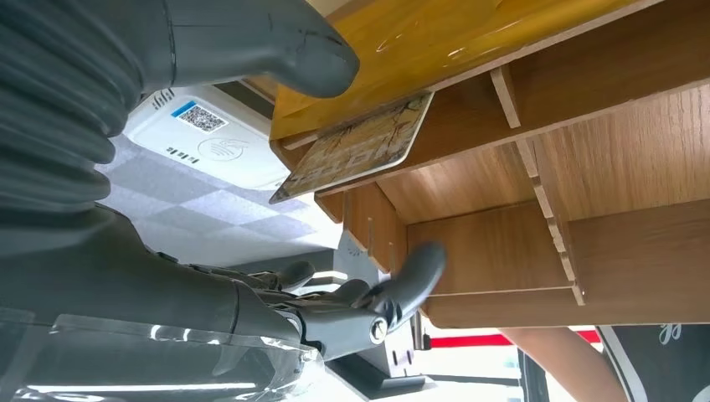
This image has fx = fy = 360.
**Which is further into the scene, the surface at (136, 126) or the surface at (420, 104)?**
the surface at (136, 126)

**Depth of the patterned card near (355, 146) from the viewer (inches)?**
around 4.9 in

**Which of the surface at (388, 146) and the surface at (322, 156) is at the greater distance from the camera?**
the surface at (322, 156)

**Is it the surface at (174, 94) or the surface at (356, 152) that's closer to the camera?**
the surface at (356, 152)

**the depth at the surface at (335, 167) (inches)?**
around 4.8 in

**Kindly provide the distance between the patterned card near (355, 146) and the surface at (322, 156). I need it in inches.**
around 0.7 in

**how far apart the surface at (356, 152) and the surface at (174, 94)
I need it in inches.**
around 5.2 in

